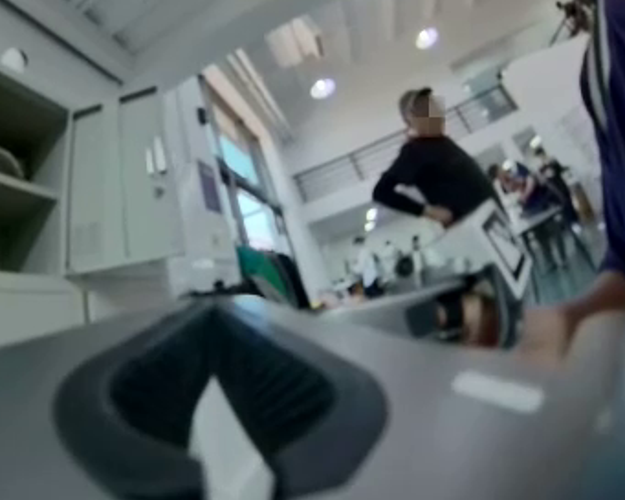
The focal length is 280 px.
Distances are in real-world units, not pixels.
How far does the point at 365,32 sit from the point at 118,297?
18.902 feet

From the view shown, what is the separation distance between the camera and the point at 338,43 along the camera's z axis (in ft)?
14.401

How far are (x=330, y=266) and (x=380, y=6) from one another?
562.6 centimetres

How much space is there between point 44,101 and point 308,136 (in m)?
6.733

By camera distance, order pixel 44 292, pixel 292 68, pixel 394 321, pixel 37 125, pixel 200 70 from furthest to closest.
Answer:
pixel 292 68 → pixel 200 70 → pixel 37 125 → pixel 44 292 → pixel 394 321

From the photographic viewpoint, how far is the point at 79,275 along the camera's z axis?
41.6 cm

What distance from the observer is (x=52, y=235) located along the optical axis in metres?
0.441

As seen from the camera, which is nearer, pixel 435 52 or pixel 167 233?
pixel 167 233

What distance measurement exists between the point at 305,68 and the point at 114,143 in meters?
5.554

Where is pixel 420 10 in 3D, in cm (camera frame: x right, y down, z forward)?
(247.4, -420.8, 418.4)

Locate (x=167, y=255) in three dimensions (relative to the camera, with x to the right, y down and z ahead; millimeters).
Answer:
(-243, 20, 441)

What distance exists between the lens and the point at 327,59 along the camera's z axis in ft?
15.475

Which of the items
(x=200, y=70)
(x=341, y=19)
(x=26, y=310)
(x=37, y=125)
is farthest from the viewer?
(x=341, y=19)

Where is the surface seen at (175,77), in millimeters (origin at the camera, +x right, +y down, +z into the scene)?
(-805, -1057, 1331)

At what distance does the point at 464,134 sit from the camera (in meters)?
6.175

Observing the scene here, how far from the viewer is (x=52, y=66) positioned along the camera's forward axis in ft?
2.346

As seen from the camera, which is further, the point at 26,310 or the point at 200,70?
the point at 200,70

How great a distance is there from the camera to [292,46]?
426.4 cm

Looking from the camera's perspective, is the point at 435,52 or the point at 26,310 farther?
the point at 435,52

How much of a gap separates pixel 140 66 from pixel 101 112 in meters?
1.242

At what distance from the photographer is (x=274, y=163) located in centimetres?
556.2

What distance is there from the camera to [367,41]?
456.3cm

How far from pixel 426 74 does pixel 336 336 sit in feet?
23.397
